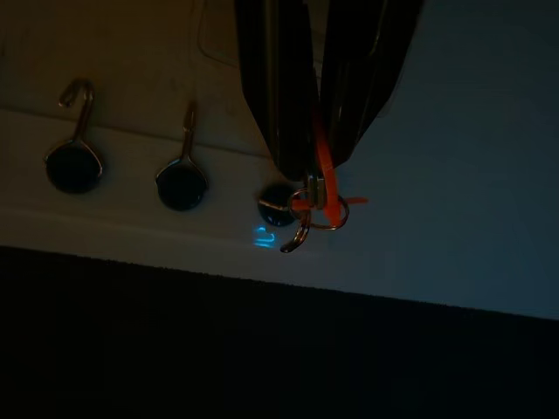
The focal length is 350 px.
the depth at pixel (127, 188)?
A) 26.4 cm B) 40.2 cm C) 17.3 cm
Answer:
C
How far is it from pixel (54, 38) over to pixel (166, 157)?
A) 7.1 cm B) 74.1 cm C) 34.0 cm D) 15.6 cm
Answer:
A
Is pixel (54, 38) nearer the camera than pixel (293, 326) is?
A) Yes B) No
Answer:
A
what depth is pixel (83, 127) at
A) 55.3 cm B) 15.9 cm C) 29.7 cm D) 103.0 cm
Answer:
B
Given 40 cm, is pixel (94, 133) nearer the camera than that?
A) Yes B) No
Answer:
A
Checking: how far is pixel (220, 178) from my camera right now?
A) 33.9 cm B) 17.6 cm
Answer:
B
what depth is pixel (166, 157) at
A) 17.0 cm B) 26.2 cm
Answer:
A
